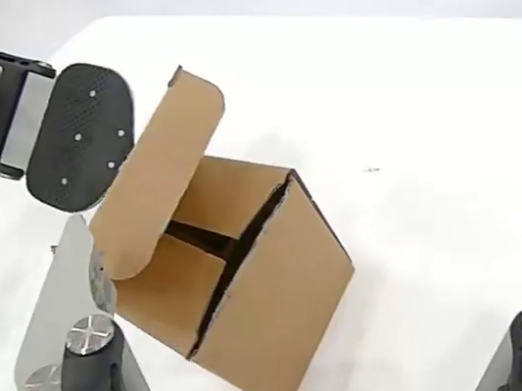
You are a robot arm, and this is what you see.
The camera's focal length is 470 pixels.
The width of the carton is 81 millimetres.
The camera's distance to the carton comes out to 182 millimetres.
